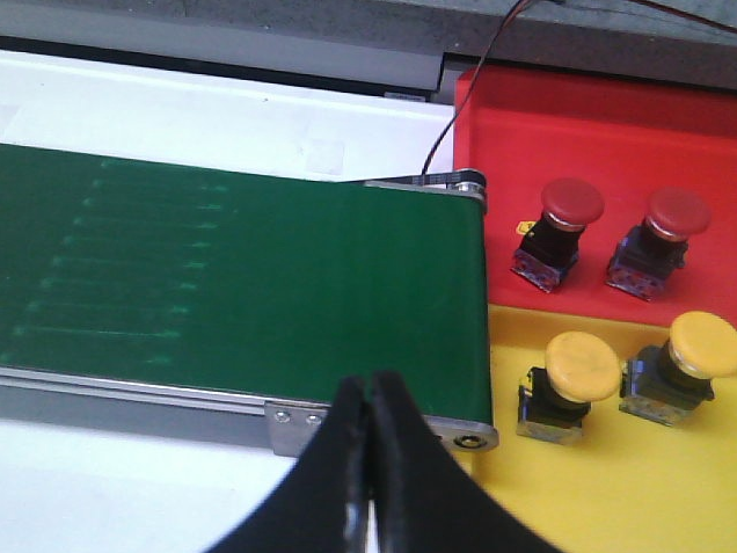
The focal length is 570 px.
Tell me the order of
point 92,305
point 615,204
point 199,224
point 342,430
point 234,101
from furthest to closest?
1. point 234,101
2. point 615,204
3. point 199,224
4. point 92,305
5. point 342,430

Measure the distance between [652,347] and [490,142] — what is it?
23.1 centimetres

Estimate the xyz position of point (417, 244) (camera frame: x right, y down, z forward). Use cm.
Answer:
(2.9, -1.9, 33.8)

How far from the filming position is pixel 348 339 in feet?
0.979

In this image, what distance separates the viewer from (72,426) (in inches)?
13.15

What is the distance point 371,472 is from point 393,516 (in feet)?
0.072

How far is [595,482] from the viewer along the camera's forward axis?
0.333m

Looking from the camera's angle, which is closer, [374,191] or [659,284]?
[374,191]

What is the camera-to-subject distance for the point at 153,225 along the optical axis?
332 millimetres

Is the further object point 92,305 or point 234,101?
point 234,101

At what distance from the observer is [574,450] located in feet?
1.125

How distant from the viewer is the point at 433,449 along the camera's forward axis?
84 millimetres

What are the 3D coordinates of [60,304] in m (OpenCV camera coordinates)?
(-0.160, 0.014, 0.298)

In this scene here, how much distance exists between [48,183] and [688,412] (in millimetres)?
401

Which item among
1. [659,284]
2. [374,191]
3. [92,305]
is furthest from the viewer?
[659,284]

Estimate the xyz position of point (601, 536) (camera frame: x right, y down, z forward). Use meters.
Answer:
(0.126, 0.140, 0.316)

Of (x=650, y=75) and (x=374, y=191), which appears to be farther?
(x=650, y=75)

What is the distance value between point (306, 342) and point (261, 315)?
0.095 ft

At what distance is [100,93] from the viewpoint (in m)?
0.502

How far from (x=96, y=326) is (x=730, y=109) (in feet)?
1.733

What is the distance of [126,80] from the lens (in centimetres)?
51.5

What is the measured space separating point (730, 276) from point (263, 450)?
14.01 inches

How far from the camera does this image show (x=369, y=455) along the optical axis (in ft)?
0.291
